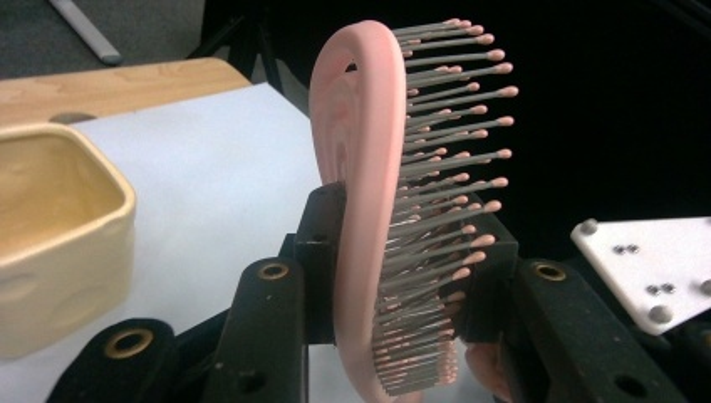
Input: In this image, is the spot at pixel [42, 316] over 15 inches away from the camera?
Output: No
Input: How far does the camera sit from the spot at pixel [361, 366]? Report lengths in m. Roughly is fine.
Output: 0.08
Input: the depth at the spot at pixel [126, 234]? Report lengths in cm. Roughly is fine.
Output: 21
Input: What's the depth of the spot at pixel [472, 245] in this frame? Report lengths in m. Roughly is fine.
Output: 0.08
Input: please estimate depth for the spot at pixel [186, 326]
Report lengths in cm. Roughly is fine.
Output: 27
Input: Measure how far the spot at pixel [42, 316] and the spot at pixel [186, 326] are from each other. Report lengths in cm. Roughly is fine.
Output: 9
